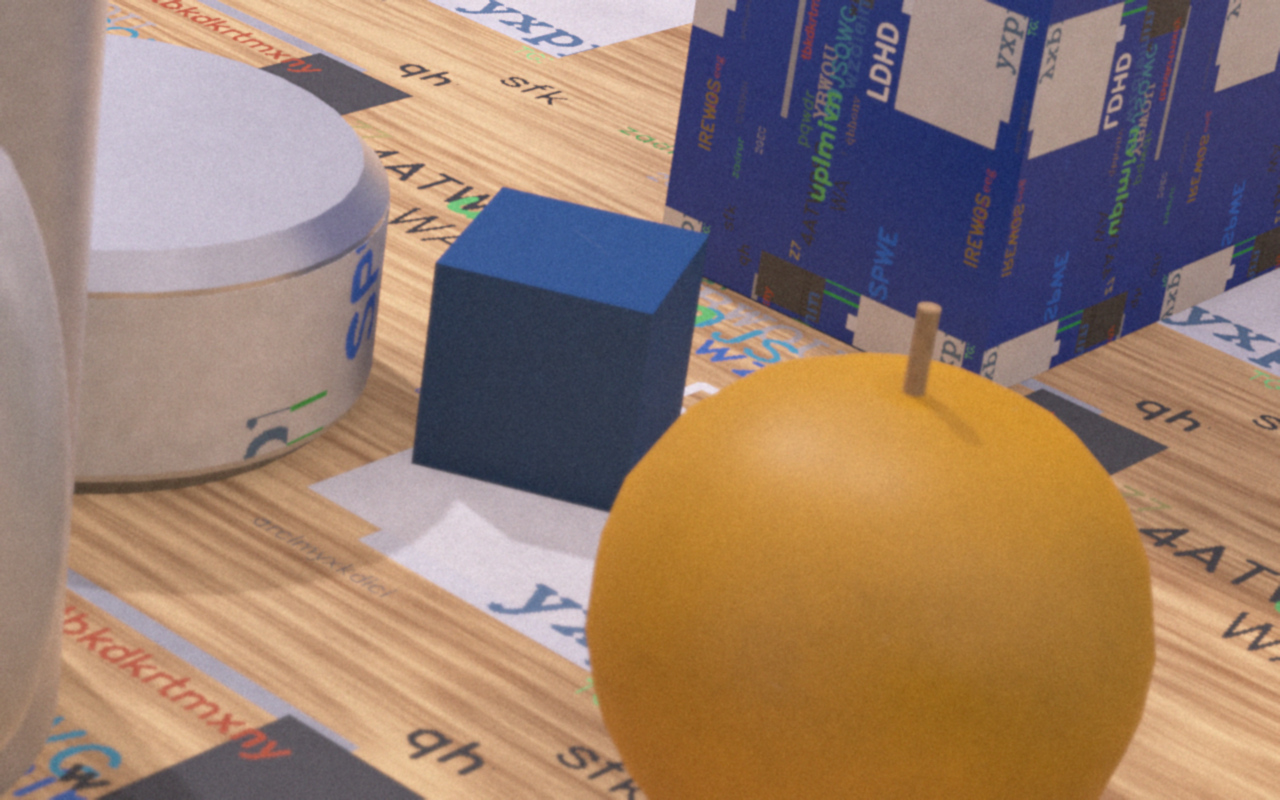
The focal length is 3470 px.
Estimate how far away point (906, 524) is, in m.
0.359
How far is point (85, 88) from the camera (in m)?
0.360
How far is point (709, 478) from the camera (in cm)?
36.9
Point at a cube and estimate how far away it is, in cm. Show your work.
Location: (556, 347)
Endpoints: (522, 490), (588, 206)
Apparent size = √((588 - 522)² + (490 - 206)²) = 292 px
Real size ≈ 4.2 cm
Distance = focal length × real size / apparent size = 3470 × 4.2 / 292 = 49.9 cm
